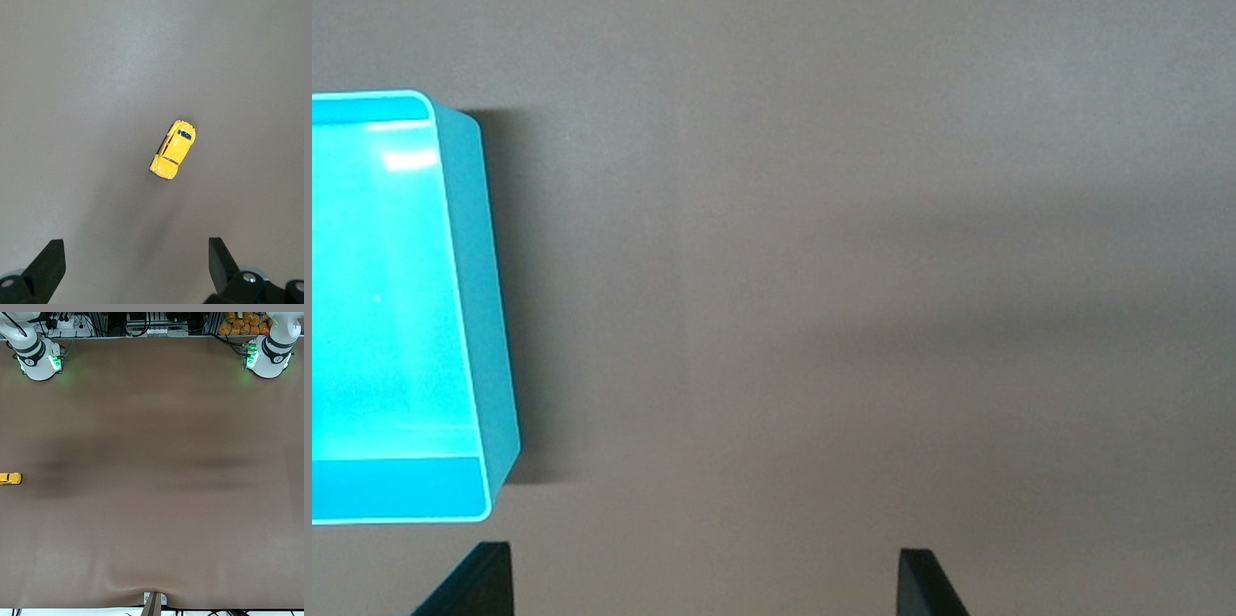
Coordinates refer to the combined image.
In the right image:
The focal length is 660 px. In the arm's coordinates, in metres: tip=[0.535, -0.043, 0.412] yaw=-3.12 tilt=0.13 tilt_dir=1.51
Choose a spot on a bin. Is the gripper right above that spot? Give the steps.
Bin: at (478, 332)
Where the gripper would land: (739, 308)
Gap right in the picture: about -0.203 m
Gap up in the picture: about -0.004 m
Picture right, in the arm's axes = (cos(yaw), sin(yaw)) = (cos(-3.12), sin(-3.12)) = (-1.000, -0.022)
Picture up, in the arm's axes = (-sin(yaw), cos(yaw)) = (0.022, -1.000)
Move = gap right * picture right + gap up * picture up = -0.203 * (-1.000, -0.022) + (-0.004) * (0.022, -1.000) = (0.203, 0.008) m
New position = tip + move = (0.535, -0.043) + (0.203, 0.008) = (0.738, -0.035) m
Distance to move = sqrt(0.203^2 + 0.008^2) = 0.203 m
Lined up (within 0.02 m)? 0.203 >= 0.02, so no
